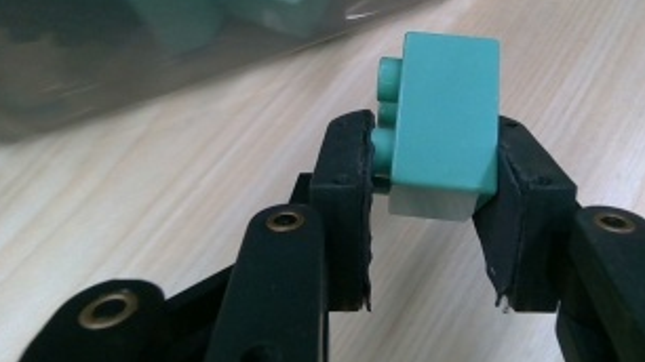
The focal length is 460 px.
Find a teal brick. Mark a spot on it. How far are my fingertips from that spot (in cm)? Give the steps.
Where the fingertips would meet: pixel (422, 158), depth ≈ 11.4 cm
Teal brick: pixel (435, 137), depth ≈ 8.9 cm
Forward = object depth − fingertip depth = 8.9 − 11.4 = -2.5 cm
Right of the fingertips ≈ 0.0 cm
Down from the fingertips ≈ -0.6 cm
Straight-line distance = √(forward² + right² + down²) = √((-2.5)² + 0.0² + (-0.6)²) = 2.6 cm
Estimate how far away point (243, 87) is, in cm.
16.0
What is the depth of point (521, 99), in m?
0.157
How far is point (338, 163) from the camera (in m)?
0.082
